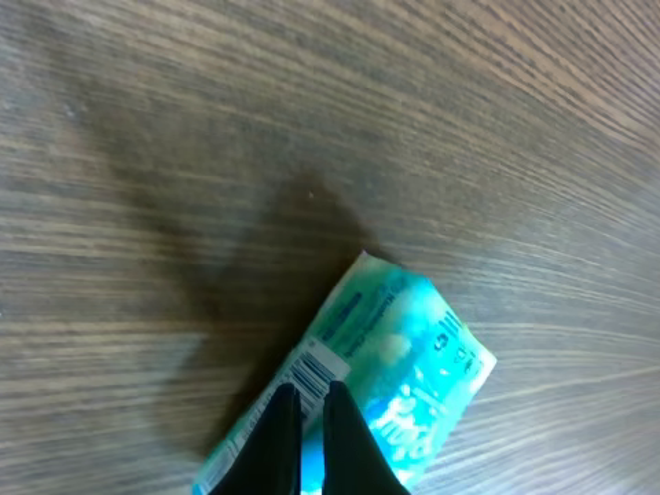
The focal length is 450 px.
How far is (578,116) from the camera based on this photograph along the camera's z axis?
169 mm

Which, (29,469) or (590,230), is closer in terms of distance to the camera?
(29,469)

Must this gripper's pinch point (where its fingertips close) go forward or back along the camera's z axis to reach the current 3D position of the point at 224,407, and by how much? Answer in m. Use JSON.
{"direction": "forward", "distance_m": 0.020}

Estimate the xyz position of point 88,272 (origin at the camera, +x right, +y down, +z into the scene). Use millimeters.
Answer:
(-48, 5, 86)

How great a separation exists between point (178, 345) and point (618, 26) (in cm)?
18.6

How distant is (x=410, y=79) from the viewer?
4.64 inches

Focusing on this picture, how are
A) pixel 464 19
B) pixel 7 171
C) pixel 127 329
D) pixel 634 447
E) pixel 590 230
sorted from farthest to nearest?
1. pixel 634 447
2. pixel 590 230
3. pixel 464 19
4. pixel 127 329
5. pixel 7 171

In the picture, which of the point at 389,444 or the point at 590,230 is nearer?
the point at 389,444

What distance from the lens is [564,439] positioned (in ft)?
0.874

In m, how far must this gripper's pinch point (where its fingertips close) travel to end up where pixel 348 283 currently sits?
0.032

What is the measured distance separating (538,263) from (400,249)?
0.267ft

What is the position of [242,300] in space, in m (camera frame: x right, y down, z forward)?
(-0.021, 0.013, 0.108)

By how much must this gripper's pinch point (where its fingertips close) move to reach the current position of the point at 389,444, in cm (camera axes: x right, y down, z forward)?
(1.8, 1.0, 0.4)

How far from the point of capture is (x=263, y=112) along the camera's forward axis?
97 millimetres

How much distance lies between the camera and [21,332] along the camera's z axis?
8.2cm

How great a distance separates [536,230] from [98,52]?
16.0cm

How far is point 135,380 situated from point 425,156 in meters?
0.096

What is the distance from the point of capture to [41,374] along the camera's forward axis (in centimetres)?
8.7

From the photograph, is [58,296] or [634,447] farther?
[634,447]

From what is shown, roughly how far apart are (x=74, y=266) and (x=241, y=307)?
1.52 inches

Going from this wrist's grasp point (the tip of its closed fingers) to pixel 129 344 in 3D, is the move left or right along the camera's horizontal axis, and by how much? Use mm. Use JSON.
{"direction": "left", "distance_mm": 39}

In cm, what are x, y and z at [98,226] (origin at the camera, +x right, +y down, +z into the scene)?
(-4.5, -0.4, 8.4)

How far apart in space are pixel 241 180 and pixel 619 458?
39.1cm

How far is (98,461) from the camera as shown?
99 millimetres

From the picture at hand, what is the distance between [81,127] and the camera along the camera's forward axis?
3.07 inches

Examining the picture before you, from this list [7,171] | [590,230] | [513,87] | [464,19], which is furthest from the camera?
[590,230]

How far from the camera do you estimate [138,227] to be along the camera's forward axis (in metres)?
0.089
